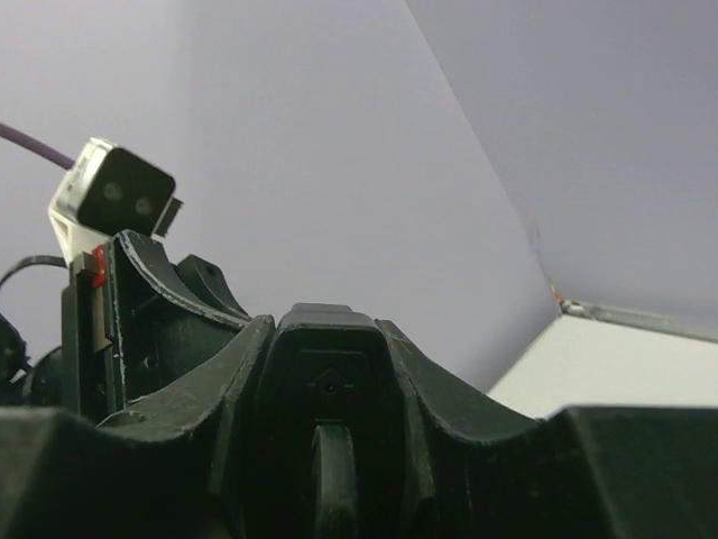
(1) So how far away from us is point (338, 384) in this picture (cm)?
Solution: 9.8 cm.
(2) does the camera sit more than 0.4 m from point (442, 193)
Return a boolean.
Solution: True
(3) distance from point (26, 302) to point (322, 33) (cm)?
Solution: Estimated: 54.7 cm.
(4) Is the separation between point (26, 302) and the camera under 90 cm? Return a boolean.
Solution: True
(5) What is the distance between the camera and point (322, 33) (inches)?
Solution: Point (322, 33) sits about 28.4 in away.
